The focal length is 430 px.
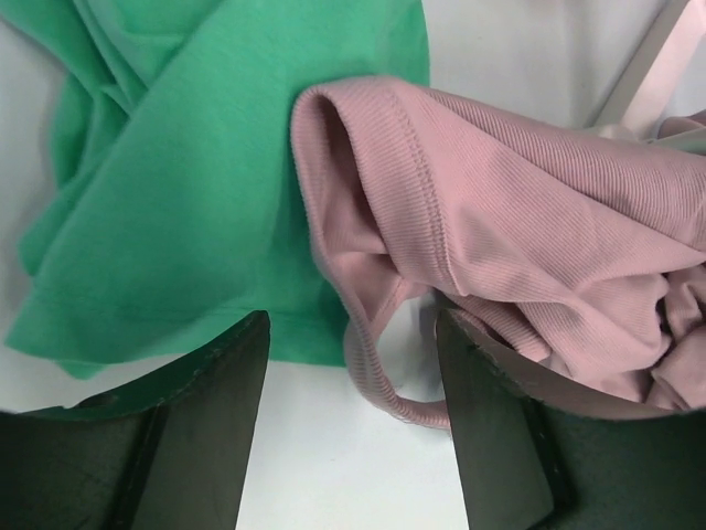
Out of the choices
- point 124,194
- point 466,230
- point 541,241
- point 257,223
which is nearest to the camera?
point 124,194

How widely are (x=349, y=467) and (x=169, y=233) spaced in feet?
0.43

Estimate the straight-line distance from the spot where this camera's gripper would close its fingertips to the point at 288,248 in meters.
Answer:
0.04

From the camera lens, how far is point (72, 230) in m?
0.12

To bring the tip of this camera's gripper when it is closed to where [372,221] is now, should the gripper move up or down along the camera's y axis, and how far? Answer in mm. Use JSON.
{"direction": "up", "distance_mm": 36}

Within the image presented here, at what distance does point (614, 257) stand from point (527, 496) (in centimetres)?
16.0

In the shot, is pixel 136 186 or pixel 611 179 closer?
pixel 136 186

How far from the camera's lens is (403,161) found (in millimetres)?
146

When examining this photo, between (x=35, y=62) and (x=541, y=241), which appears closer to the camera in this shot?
(x=35, y=62)

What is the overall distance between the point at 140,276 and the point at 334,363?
0.285ft

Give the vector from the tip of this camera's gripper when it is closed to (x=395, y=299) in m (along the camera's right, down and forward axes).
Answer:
(0.018, -0.004, 0.033)

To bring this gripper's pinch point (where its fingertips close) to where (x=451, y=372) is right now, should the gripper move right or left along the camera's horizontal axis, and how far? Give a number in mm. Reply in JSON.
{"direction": "right", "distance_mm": 30}

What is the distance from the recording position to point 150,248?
12.8cm

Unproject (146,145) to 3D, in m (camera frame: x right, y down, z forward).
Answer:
(-0.058, -0.034, 0.118)

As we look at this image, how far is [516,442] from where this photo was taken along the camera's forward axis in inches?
2.95

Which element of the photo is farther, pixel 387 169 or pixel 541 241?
pixel 541 241

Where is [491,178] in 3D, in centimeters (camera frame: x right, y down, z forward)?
(5.6, -3.7, 17.8)

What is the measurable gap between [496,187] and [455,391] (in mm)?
95

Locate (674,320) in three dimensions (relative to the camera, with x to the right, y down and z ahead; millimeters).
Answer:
(204, 34, 274)

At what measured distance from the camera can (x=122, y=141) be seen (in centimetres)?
11.7

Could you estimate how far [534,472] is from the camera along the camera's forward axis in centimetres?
6.8

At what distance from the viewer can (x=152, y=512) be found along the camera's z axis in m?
0.07

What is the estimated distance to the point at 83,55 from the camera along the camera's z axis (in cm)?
12.8

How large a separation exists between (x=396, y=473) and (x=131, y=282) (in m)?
0.15

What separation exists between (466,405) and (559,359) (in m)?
0.12

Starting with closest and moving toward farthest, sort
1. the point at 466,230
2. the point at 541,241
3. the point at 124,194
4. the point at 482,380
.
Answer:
the point at 482,380 < the point at 124,194 < the point at 466,230 < the point at 541,241

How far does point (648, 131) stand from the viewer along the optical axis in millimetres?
282
